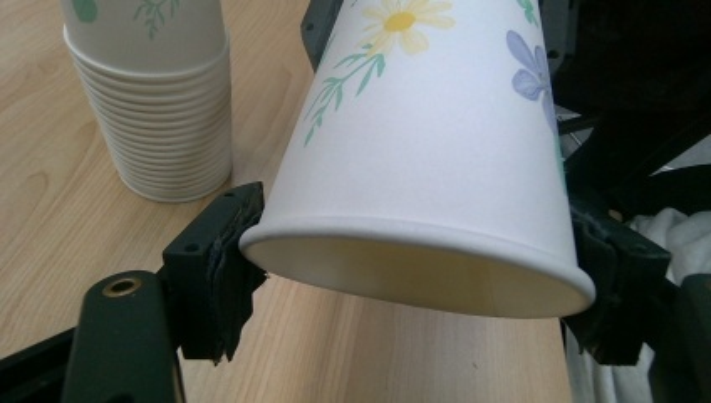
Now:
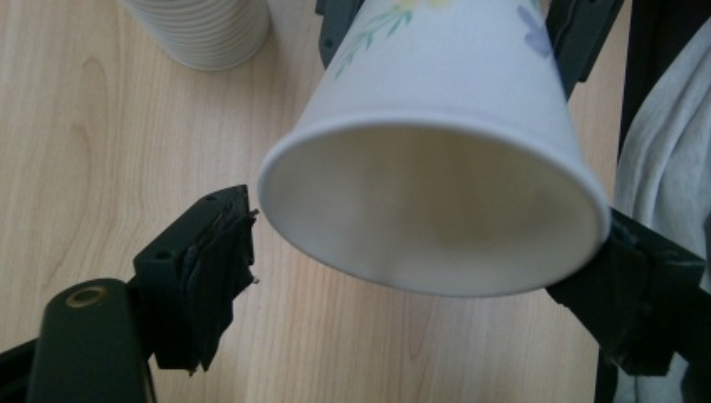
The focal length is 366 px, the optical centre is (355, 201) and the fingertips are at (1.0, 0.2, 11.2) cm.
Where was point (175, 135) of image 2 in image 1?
[93, 251]
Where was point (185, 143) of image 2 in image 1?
[100, 262]
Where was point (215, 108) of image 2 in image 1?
[149, 234]
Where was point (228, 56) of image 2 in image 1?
[180, 187]
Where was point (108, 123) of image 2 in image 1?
[17, 230]
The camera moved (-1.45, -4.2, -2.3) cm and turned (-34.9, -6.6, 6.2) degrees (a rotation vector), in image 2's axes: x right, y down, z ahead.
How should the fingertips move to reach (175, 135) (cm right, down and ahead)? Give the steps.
Match in image 1: (93, 251)
Lens distortion: small
Corrected for the turn = (93, 251) rotated by (34.9, 6.6, -6.2) degrees = (129, 47)
Shift in y = 47 - 135 = -88 px
Pixels from centre = 47 - 201 = -154 px
Depth = (focal length * move down - pixels from centre * move ahead) / shift = (366 * (-4.2) - (-154) * (-2.3)) / (-88) = (-1537.2 - 354.2) / (-88) = -1891.4 / (-88) = 21.5 cm
Right of the camera = (x - centre x) * depth / focal length = (175 - 355) * 21.5 / 366 = -10.6 cm
Down from the camera = (y - centre y) * depth / focal length = (135 - 201) * 21.5 / 366 = -3.9 cm
Offset = (right, down, depth) - fingertips = (-10.6, -3.9, 21.5) - (1.0, 0.2, 11.2) = (-11.6, -4.1, 10.3) cm
Would the fingertips close on that exact spot? no
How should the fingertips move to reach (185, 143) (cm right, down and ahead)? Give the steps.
Match in image 1: (100, 262)
Lens distortion: small
Corrected for the turn = (100, 262) rotated by (34.9, 6.6, -6.2) degrees = (140, 58)
Shift in y = 58 - 143 = -85 px
Pixels from centre = 58 - 201 = -143 px
Depth = (focal length * move down - pixels from centre * move ahead) / shift = (366 * (-4.2) - (-143) * (-2.3)) / (-85) = (-1537.2 - 328.9) / (-85) = -1866.1 / (-85) = 22.0 cm
Right of the camera = (x - centre x) * depth / focal length = (185 - 355) * 22.0 / 366 = -10.2 cm
Down from the camera = (y - centre y) * depth / focal length = (143 - 201) * 22.0 / 366 = -3.5 cm
Offset = (right, down, depth) - fingertips = (-10.2, -3.5, 22.0) - (1.0, 0.2, 11.2) = (-11.2, -3.7, 10.8) cm
Would the fingertips close on that exact spot? no
